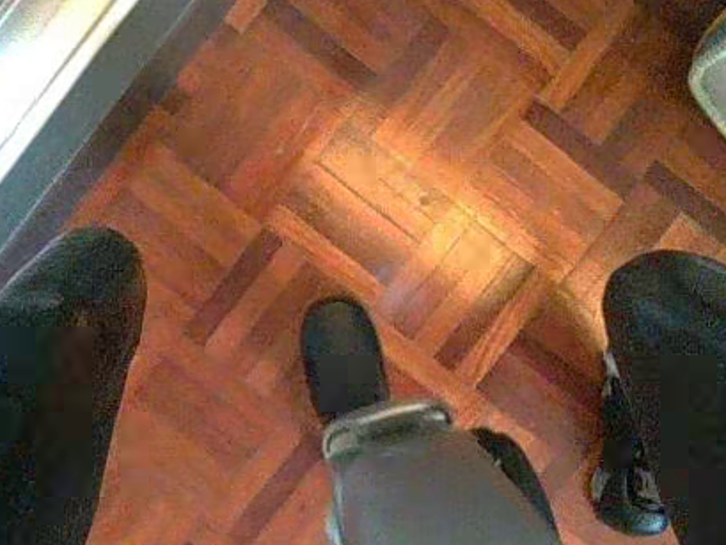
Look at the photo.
### Can you measure the parquet floor located at 426,155 to the surface at 29,45, in centimetres?
approximately 34 centimetres

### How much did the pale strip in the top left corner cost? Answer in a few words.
Can't tell from a photo.

### Length of the straight line joining the surface at 164,526 and the surface at 503,311, in centimetres?
approximately 36 centimetres

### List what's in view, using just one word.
Floor

### What's the z-distance of the parquet floor located at 426,155 from the camera, in centimetres?
approximately 65 centimetres

### Estimate, in the real 3D scene, the distance from the surface at 217,485 to the surface at 439,322. I need it in centimetres.
approximately 25 centimetres

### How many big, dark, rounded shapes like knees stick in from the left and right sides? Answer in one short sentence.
There are two, one on each side.

